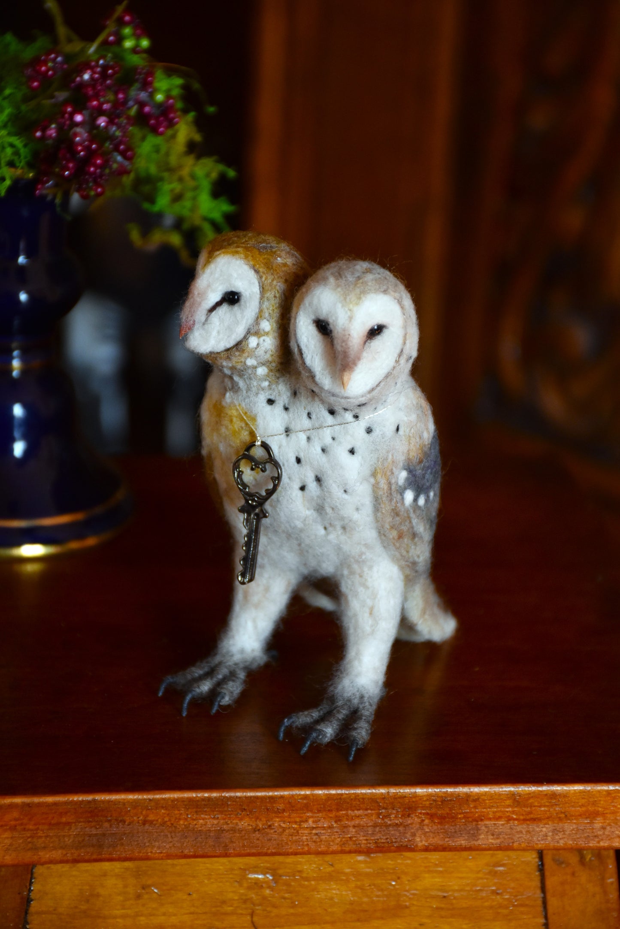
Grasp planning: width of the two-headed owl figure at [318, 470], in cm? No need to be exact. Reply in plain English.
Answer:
The width of the two-headed owl figure at [318, 470] is 6 centimeters.
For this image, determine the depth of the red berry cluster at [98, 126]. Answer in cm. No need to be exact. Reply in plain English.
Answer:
From the lens, the red berry cluster at [98, 126] is about 45 centimeters away.
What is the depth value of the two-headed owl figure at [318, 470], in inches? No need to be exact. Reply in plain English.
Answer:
Looking through the camera, the two-headed owl figure at [318, 470] is about 16 inches away.
